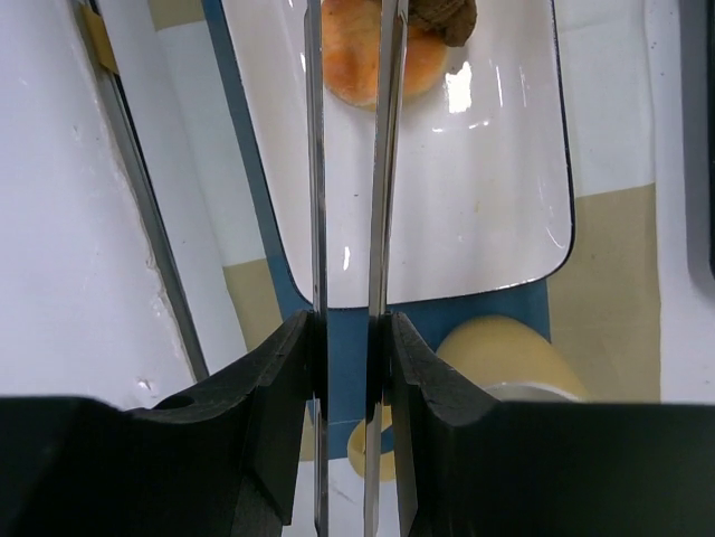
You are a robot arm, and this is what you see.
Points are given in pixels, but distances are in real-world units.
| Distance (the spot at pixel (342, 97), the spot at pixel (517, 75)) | 8.7 cm. |
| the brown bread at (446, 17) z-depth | 18.9 cm. |
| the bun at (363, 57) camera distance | 19.8 cm. |
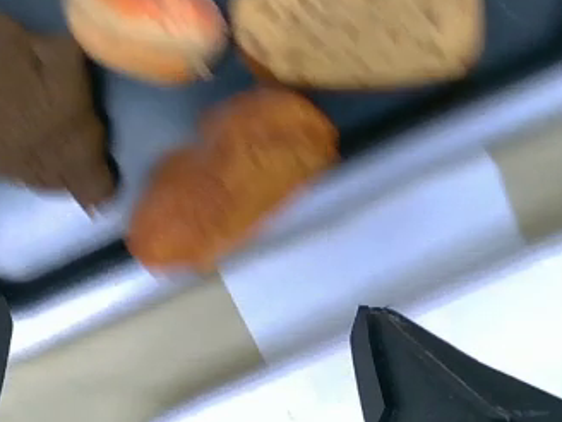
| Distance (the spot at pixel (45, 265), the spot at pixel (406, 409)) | 24.2 cm. |
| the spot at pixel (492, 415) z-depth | 8.9 cm. |
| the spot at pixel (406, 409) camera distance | 12.3 cm. |
